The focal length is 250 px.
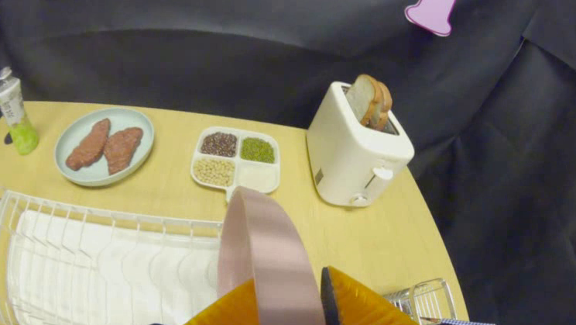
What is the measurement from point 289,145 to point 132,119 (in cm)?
38.0

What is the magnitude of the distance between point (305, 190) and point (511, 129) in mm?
777

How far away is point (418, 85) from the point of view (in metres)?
0.66

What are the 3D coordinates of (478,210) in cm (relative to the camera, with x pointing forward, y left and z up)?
(71.2, -70.8, -19.7)

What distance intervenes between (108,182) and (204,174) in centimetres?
18.5

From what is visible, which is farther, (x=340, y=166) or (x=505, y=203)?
(x=505, y=203)

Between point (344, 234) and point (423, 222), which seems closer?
point (344, 234)

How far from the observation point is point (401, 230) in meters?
0.46

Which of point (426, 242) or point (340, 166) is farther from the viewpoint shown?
point (426, 242)

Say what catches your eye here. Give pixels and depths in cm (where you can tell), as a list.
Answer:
- green cap [15, 113]
- pale blue dish [101, 170]: 37.1 cm
- white divided tray [236, 160]: 48.0 cm
- white wire dish rack [87, 268]
- pink plate [273, 276]
- wooden tabletop [358, 237]: 42.5 cm

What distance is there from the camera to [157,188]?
1.276ft

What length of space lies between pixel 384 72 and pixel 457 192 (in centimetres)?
62.5

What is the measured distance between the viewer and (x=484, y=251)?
642mm

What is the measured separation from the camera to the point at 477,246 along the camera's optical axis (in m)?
0.68

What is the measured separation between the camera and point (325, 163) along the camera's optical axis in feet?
1.44

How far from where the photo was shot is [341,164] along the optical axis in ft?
1.30

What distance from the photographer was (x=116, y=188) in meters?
0.36

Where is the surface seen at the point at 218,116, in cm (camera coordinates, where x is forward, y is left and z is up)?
(61.0, 17.7, 13.4)
